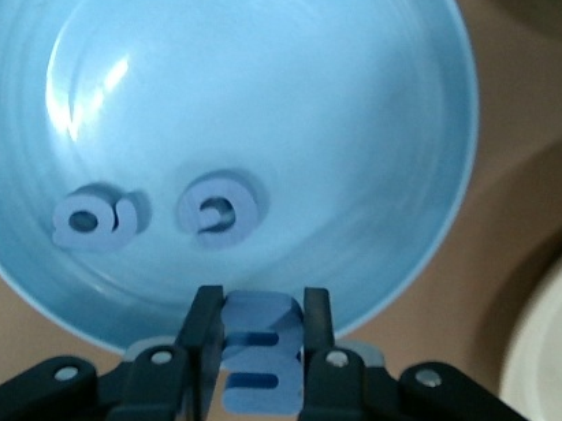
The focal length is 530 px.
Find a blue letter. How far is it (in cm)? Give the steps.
Pixel: (263, 353)
Endpoints: (262, 291), (262, 414)
Size in the image = 414 - 291 = 123 px
Physical size ≈ 3.4 cm
Distance = focal length × physical size / size in the image = 530 × 3.4 / 123 = 14.7 cm
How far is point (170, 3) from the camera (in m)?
0.203
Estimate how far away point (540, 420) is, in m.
0.251
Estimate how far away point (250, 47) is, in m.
0.209
